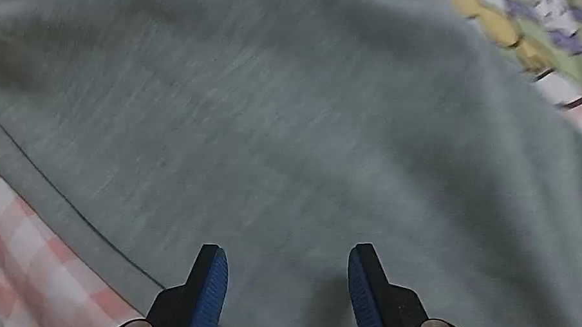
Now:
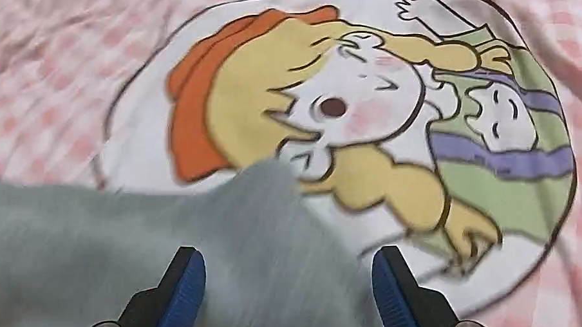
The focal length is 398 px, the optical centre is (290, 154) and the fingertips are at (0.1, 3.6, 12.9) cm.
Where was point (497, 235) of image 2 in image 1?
[552, 69]
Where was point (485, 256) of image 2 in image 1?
[543, 74]
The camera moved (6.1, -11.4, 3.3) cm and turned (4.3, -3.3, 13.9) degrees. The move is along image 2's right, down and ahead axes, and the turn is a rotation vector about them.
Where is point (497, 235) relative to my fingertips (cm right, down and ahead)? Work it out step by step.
In image 1: (552, 69)
Lens distortion: too large to triangulate
Depth ≈ 16.3 cm
Right of the camera ≈ 9.5 cm
Down from the camera ≈ 3.8 cm
From the fingertips = (right, down, depth) − fingertips = (9.5, 3.8, 16.3) − (0.1, 3.6, 12.9) = (9.4, 0.2, 3.4) cm
Between the fingers? no
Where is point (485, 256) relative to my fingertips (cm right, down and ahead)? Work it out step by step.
In image 1: (543, 74)
Lens distortion: too large to triangulate
Depth ≈ 15.8 cm
Right of the camera ≈ 8.7 cm
Down from the camera ≈ 4.6 cm
From the fingertips = (right, down, depth) − fingertips = (8.7, 4.6, 15.8) − (0.1, 3.6, 12.9) = (8.6, 1.0, 2.9) cm
Between the fingers? no
